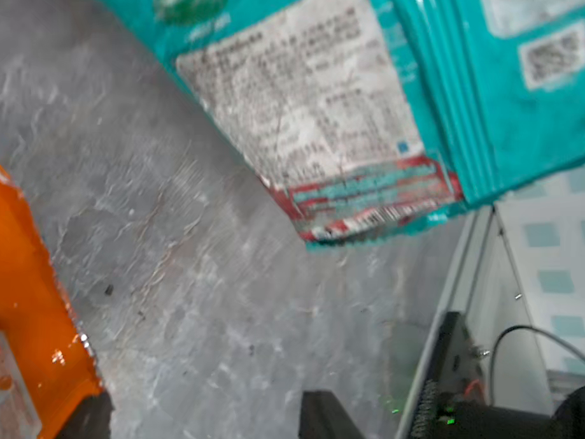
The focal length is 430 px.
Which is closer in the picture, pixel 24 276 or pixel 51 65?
pixel 24 276

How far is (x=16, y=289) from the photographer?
94mm

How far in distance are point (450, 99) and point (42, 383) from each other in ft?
0.381

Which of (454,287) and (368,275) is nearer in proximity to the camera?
(368,275)

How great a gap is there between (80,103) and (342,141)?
0.085 meters

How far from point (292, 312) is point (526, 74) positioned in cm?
14.3

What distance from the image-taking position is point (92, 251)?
0.129 meters

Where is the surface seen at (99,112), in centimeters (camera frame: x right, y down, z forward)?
(-6.7, -3.5, 13.5)

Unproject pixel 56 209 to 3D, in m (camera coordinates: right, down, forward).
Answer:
(-0.073, -0.003, 0.120)

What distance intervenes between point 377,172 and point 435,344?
0.258 metres

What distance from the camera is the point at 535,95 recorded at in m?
0.103

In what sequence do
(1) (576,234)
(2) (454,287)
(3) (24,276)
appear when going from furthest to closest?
(1) (576,234), (2) (454,287), (3) (24,276)

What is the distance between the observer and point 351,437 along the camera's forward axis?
84 millimetres

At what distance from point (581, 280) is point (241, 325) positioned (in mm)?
505

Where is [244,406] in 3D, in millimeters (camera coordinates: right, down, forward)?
(-21, 71, 180)

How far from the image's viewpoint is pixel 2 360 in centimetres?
9.2

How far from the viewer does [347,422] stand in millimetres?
90

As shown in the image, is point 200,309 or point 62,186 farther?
point 200,309

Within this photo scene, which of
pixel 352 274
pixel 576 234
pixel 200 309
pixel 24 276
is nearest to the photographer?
pixel 24 276

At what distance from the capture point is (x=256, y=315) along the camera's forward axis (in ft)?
0.631

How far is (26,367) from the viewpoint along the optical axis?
9.7cm

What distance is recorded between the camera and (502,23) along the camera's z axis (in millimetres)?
92

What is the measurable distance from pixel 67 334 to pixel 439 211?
0.107 meters
